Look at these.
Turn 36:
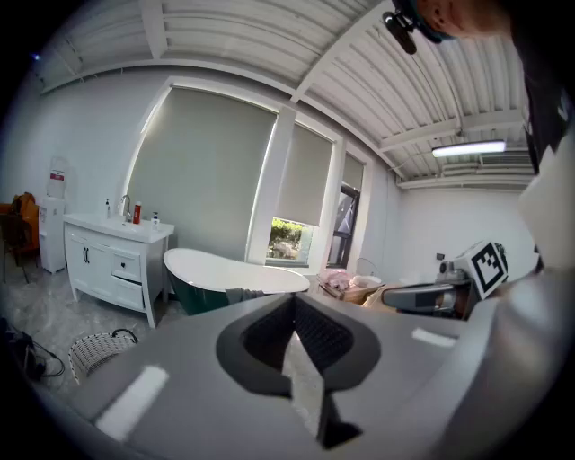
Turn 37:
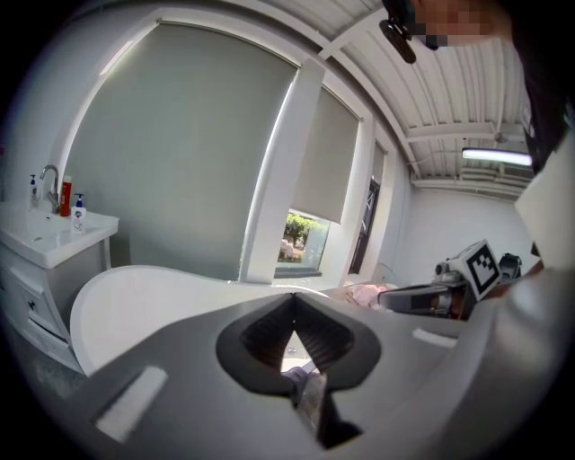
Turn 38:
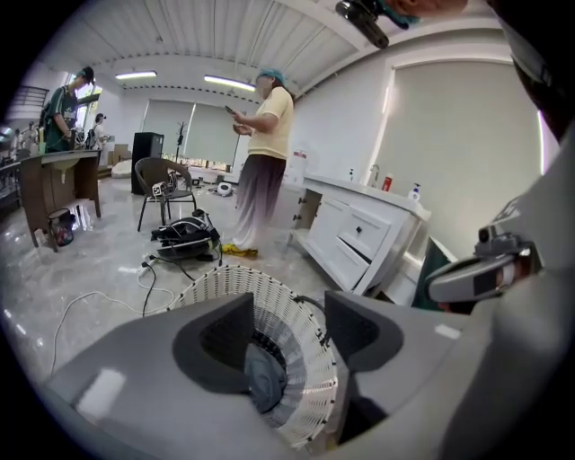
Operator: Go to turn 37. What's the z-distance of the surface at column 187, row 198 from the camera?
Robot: It's roughly 0.71 m from the lens.
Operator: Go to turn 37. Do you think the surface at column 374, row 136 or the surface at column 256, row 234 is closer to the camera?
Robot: The surface at column 256, row 234 is closer to the camera.
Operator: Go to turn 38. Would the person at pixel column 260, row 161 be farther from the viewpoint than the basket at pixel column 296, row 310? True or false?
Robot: True
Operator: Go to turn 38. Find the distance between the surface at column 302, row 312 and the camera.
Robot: The depth is 0.33 m.
